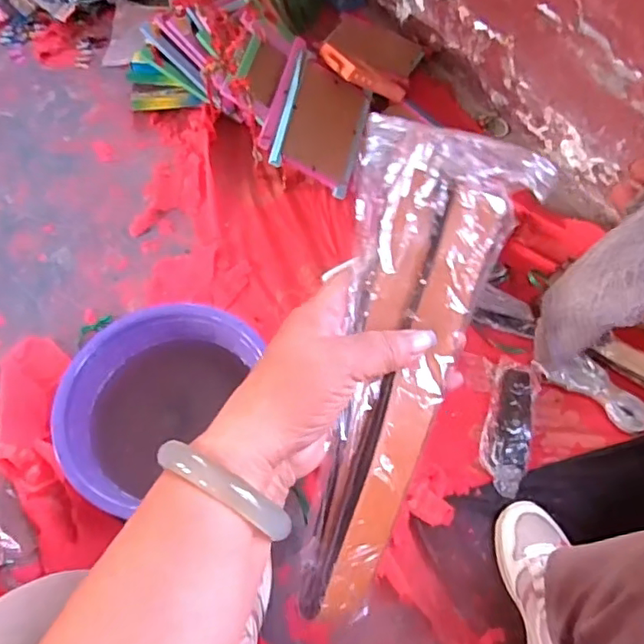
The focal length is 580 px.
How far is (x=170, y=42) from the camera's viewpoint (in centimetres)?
110.6

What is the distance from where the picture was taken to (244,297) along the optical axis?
96.5 centimetres

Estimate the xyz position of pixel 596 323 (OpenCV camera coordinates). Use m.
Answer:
(0.152, 0.001, 0.319)

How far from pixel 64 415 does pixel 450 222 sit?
62.5 centimetres

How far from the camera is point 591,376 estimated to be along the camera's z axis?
0.872 m

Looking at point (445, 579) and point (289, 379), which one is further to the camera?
point (445, 579)

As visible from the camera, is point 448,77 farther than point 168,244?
Yes

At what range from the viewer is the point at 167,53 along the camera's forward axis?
1.117m

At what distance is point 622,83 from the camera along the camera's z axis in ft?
3.030

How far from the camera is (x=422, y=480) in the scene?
0.805 metres

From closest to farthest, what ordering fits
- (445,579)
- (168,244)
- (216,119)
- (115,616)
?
(115,616) < (445,579) < (168,244) < (216,119)

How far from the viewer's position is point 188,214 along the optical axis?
104.1cm

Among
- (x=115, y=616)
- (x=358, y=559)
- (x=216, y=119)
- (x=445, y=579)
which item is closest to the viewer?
(x=115, y=616)

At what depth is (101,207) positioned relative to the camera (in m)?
1.060

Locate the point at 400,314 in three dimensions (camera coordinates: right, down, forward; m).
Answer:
(0.043, -0.004, 0.313)

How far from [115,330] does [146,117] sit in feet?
1.846

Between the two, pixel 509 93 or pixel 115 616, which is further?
pixel 509 93

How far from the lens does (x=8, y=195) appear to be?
3.494 feet

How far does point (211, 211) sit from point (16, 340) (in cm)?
38.8

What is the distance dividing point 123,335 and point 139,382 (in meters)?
0.093

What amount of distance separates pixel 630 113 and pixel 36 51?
121.0 centimetres

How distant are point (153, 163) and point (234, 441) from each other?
0.944 metres

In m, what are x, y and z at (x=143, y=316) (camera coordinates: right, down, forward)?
(-0.255, -0.008, 0.828)
